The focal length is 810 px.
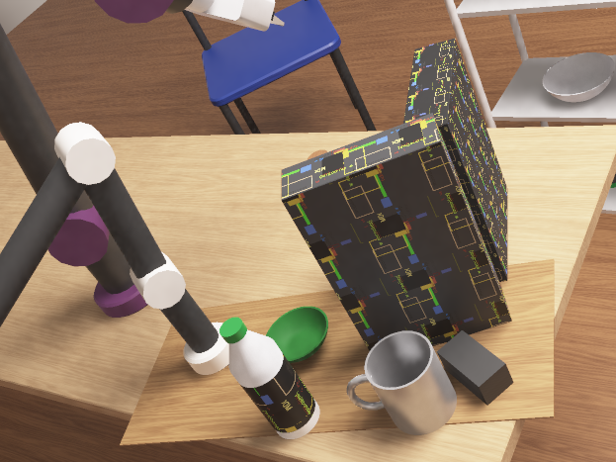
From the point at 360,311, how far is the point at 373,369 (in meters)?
0.079

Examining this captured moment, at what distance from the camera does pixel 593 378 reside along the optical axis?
1.740 metres

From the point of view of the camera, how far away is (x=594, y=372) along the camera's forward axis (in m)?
1.750

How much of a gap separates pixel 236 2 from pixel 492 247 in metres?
0.454

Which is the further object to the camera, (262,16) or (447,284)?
(262,16)

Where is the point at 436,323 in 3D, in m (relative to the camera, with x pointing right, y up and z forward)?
(0.164, -0.118, 1.026)

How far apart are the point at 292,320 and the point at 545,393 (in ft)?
1.298

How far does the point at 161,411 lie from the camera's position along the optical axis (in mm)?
1184

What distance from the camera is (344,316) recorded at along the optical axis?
3.827 feet

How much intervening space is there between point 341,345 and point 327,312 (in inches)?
3.00

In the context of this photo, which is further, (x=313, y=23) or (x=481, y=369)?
(x=313, y=23)

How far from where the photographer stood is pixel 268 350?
0.969m

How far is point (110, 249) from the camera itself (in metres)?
1.348

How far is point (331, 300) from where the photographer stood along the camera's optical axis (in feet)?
3.946

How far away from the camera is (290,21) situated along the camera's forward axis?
265.1 centimetres

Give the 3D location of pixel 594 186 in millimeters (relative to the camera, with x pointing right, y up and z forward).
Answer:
(414, 64, 1146)
